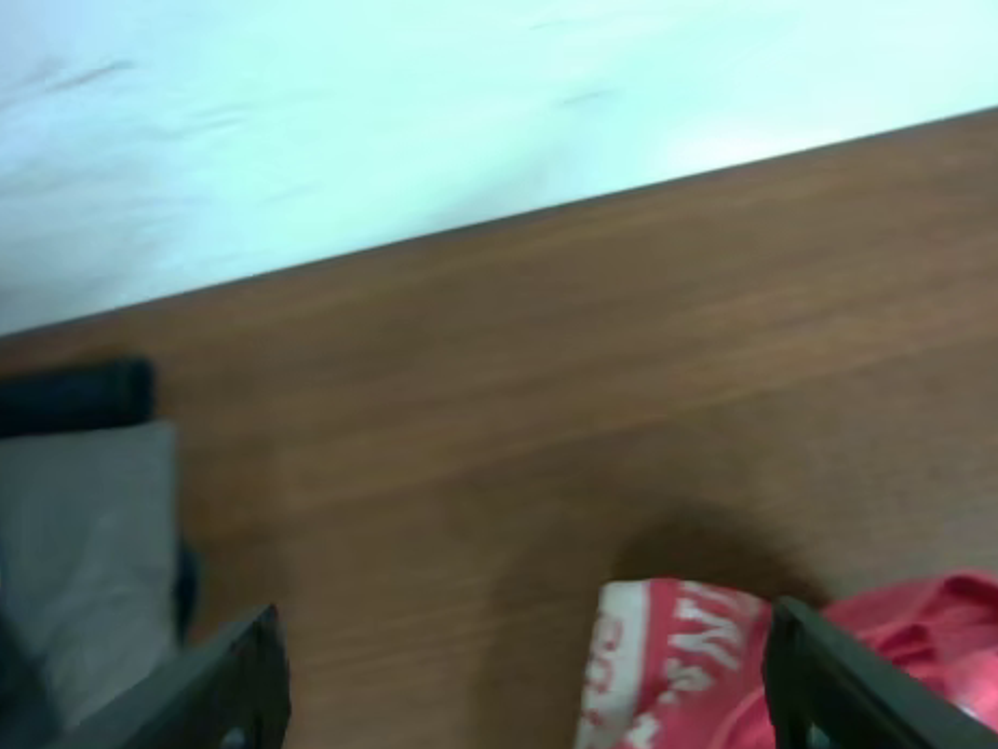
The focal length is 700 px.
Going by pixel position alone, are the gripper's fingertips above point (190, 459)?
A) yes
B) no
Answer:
B)
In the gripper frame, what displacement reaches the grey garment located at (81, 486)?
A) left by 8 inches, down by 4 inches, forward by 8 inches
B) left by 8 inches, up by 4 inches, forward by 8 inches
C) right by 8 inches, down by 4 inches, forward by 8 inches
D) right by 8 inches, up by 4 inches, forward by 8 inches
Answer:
A)
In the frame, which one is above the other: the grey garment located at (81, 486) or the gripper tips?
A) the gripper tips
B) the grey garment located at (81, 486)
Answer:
B)
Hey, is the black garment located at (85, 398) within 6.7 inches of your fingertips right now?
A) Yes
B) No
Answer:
B)
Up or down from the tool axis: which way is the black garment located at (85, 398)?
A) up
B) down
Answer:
B)
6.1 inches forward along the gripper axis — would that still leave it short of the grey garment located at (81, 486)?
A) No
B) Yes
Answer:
B)
